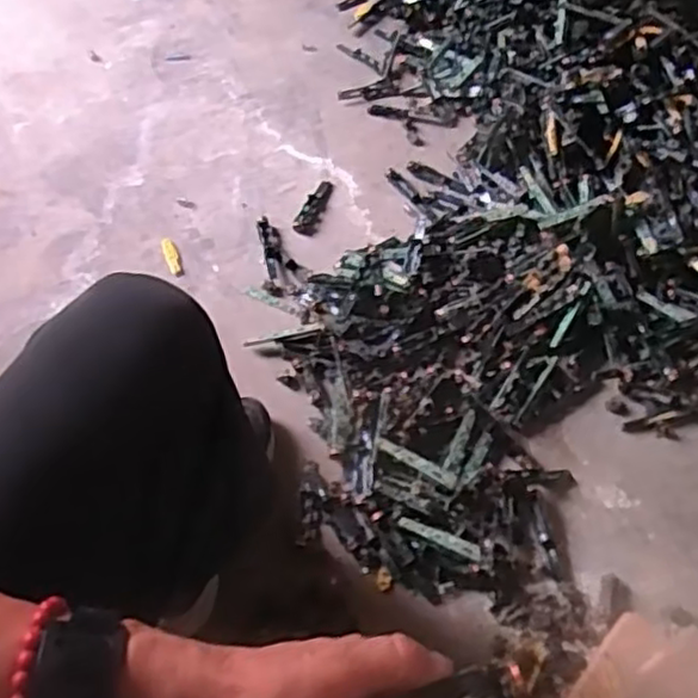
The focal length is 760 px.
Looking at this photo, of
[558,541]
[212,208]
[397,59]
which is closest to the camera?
[558,541]

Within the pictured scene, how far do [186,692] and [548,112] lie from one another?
2.847ft

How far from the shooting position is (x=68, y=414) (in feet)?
1.37

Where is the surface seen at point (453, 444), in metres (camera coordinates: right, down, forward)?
(0.116, 0.102, 0.866)

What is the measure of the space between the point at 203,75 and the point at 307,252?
378 millimetres

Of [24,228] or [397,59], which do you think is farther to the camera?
[397,59]

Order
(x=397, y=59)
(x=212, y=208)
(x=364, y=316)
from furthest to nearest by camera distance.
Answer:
(x=397, y=59)
(x=212, y=208)
(x=364, y=316)

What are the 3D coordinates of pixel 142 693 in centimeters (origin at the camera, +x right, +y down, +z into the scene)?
(-9.1, 14.8, 34.4)

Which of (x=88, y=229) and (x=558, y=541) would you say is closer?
(x=558, y=541)

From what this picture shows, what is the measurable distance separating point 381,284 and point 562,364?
0.24 metres

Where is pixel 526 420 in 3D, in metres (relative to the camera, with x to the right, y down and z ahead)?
(0.206, 0.078, 0.906)

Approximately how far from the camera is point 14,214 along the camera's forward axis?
1.02 m

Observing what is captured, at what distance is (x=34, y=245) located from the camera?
1.01 metres

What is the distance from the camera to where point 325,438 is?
2.894ft

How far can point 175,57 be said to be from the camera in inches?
46.47

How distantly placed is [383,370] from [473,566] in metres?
0.24

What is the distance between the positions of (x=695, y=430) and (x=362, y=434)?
0.40 m

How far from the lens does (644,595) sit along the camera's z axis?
0.84m

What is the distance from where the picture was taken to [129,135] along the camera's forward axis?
1.10 meters

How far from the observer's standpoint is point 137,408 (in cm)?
42.8

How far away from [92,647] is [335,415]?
1.832 feet

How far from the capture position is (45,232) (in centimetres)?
101.4

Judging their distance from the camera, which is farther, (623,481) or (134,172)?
(134,172)
